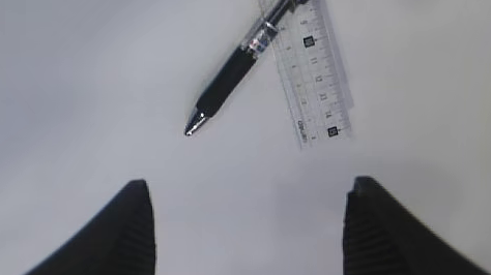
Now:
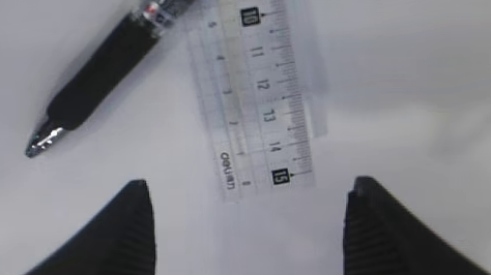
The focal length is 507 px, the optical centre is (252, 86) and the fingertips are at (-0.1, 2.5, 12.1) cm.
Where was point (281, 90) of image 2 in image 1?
[328, 81]
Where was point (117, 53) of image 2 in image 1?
[236, 68]
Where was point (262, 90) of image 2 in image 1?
[318, 82]
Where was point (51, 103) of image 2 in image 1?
[198, 101]
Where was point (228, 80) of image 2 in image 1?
[299, 78]
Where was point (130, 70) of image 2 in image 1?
[242, 78]
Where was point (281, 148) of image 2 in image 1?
[331, 115]
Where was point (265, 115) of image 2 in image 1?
[321, 96]
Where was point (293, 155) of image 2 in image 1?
[339, 118]
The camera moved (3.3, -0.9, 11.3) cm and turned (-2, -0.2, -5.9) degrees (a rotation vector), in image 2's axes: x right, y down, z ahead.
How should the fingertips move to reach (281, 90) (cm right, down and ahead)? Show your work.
Same point in image 1: (328, 81)
Lens distortion: small
Corrected for the turn = (328, 81) rotated by (2, 0.2, 5.9) degrees = (331, 71)
Shift in x = 331 - 281 = 50 px
Pixels from centre = 331 - 252 = 79 px
Depth = (focal length * move right - pixels from centre * move ahead) / shift = (507 * 3.3 - 79 * 11.3) / 50 = (1673.1 - 892.7) / 50 = 780.4 / 50 = 15.6 cm
Right of the camera = (x - centre x) * depth / focal length = (281 - 252) * 15.6 / 507 = 0.9 cm
Down from the camera = (y - centre y) * depth / focal length = (90 - 86) * 15.6 / 507 = 0.1 cm
Offset = (right, down, depth) - fingertips = (0.9, 0.1, 15.6) - (-0.1, 2.5, 12.1) = (1.0, -2.4, 3.5) cm
Would the fingertips close on that exact spot? no
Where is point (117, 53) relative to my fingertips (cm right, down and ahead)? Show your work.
Same point in image 1: (236, 68)
Lens distortion: small
Corrected for the turn = (236, 68) rotated by (2, 0.2, 5.9) degrees = (241, 49)
Shift in x = 241 - 117 = 124 px
Pixels from centre = 241 - 252 = -11 px
Depth = (focal length * move right - pixels from centre * move ahead) / shift = (507 * 3.3 - (-11) * 11.3) / 124 = (1673.1 - (-124.3)) / 124 = 1797.4 / 124 = 14.5 cm
Right of the camera = (x - centre x) * depth / focal length = (117 - 252) * 14.5 / 507 = -3.9 cm
Down from the camera = (y - centre y) * depth / focal length = (53 - 86) * 14.5 / 507 = -0.9 cm
Offset = (right, down, depth) - fingertips = (-3.9, -0.9, 14.5) - (-0.1, 2.5, 12.1) = (-3.8, -3.4, 2.4) cm
Would the fingertips close on that exact spot? no
